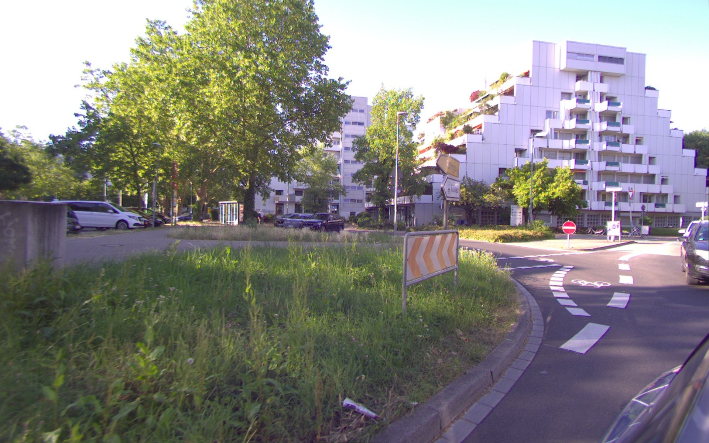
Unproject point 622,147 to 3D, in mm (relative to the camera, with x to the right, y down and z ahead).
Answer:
(38691, -9584, 52032)

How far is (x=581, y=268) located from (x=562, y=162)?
158ft

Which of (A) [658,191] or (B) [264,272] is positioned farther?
(A) [658,191]

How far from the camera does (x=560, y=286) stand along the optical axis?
25.8 ft

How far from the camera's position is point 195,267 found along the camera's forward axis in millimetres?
5906

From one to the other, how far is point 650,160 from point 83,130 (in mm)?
69908

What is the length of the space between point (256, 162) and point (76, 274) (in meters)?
29.2

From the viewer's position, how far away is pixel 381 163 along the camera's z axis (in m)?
46.3

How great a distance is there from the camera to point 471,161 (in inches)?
1966

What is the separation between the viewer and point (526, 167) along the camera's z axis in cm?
4687

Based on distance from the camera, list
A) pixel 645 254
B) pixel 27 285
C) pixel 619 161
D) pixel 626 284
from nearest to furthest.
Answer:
pixel 27 285 < pixel 626 284 < pixel 645 254 < pixel 619 161

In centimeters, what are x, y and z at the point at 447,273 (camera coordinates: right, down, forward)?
(174, 96, 653)

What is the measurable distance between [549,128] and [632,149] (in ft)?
44.5

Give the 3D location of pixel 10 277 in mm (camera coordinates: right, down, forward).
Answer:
(-3662, 625, 3960)

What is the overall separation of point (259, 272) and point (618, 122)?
2454 inches

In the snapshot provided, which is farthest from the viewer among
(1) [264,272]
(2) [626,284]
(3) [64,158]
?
(3) [64,158]

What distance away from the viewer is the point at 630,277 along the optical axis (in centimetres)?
903

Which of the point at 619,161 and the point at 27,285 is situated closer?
the point at 27,285

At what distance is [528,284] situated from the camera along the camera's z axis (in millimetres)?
8162

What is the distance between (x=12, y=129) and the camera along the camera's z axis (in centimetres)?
4556

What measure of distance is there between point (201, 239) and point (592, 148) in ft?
182

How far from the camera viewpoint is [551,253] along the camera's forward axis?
14470 millimetres

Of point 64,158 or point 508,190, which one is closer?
point 64,158
